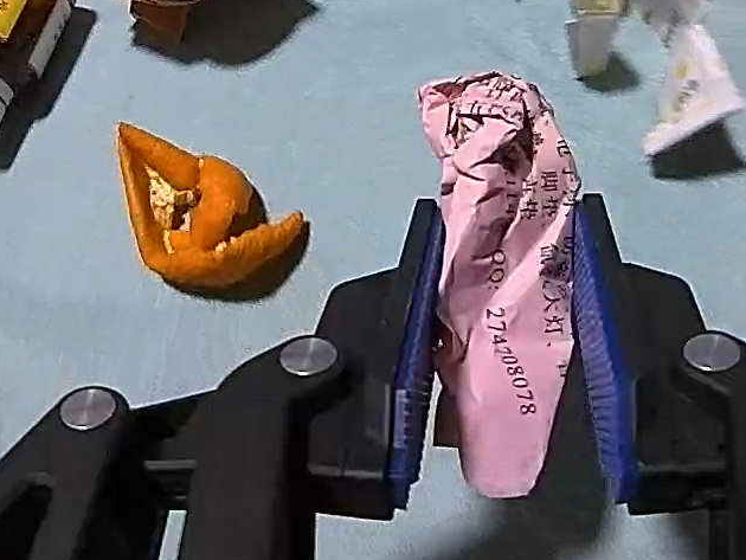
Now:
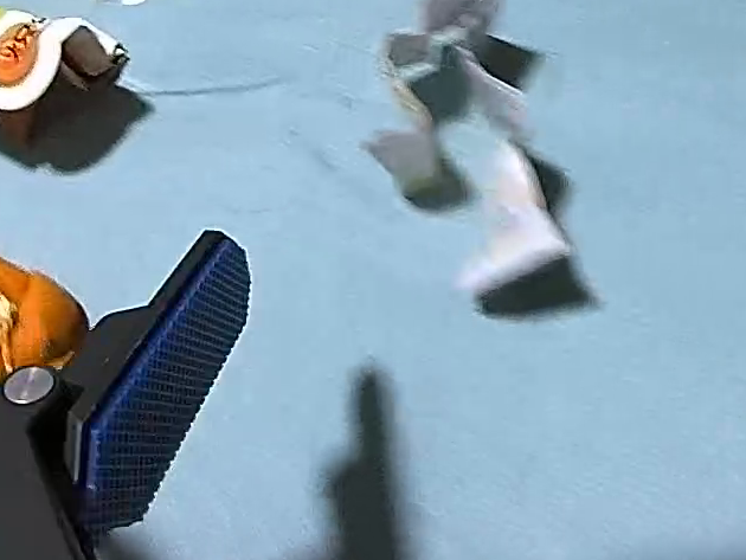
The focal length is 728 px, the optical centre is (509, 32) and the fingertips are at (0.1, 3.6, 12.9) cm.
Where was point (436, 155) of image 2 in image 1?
[607, 48]
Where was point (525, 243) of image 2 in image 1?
[715, 106]
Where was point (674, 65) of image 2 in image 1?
out of view
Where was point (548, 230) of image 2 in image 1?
[736, 94]
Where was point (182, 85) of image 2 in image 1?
out of view
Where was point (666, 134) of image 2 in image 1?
out of view
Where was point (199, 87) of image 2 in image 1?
out of view
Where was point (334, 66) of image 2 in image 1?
out of view
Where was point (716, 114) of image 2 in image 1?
out of view
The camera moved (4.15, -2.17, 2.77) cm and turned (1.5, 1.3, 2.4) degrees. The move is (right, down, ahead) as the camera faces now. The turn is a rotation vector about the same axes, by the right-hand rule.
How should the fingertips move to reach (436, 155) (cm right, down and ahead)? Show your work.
In image 1: (607, 48)
Lens distortion: small
With the camera's turn undone = (607, 48) rotated by (-1.5, -1.3, -2.4) degrees = (591, 63)
Shift in x = 591 - 436 = 155 px
Pixels from centre = 591 - 509 = 82 px
Depth = (focal length * move right - pixels from centre * move ahead) / shift = (728 * 4.15 - 82 * 2.77) / 155 = (3021.2 - 227.14) / 155 = 2794.06 / 155 = 18.0 cm
Right of the camera = (x - centre x) * depth / focal length = (436 - 509) * 18.0 / 728 = -1.8 cm
Down from the camera = (y - centre y) * depth / focal length = (155 - 32) * 18.0 / 728 = 3.0 cm
From the fingertips = (right, down, depth) - fingertips = (-1.8, 3.0, 18.0) - (0.1, 3.6, 12.9) = (-1.9, -0.6, 5.1) cm
Is that point where the fingertips would close? no
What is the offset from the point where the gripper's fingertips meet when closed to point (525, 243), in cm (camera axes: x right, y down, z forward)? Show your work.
In image 1: (715, 106)
Lens distortion: small
With the camera's turn undone = (715, 106) rotated by (-1.5, -1.3, -2.4) degrees = (701, 116)
Shift in x = 701 - 525 = 176 px
Pixels from centre = 701 - 509 = 192 px
Depth = (focal length * move right - pixels from centre * move ahead) / shift = (728 * 4.15 - 192 * 2.77) / 176 = (3021.2 - 531.84) / 176 = 2489.36 / 176 = 14.1 cm
Right of the camera = (x - centre x) * depth / focal length = (525 - 509) * 14.1 / 728 = 0.3 cm
Down from the camera = (y - centre y) * depth / focal length = (243 - 32) * 14.1 / 728 = 4.1 cm
From the fingertips = (right, down, depth) - fingertips = (0.3, 4.1, 14.1) - (0.1, 3.6, 12.9) = (0.2, 0.5, 1.2) cm
Is that point where the fingertips would close? maybe
